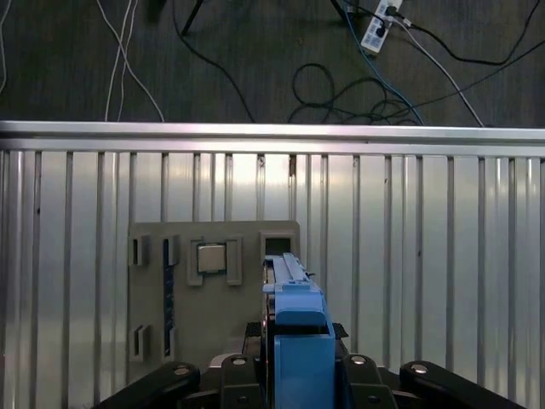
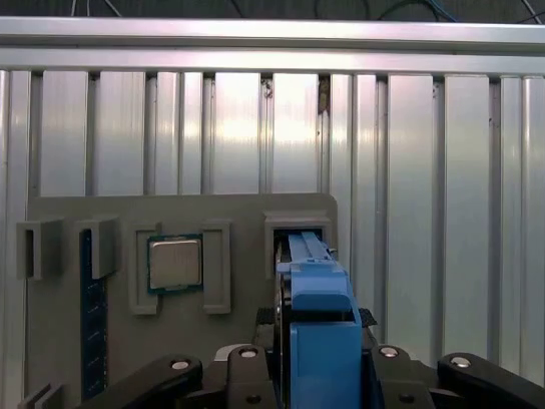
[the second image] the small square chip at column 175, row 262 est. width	3 centimetres
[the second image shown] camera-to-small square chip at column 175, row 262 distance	25 centimetres
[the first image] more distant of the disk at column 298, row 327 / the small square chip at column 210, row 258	The small square chip
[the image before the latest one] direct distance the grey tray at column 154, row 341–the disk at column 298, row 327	34 centimetres
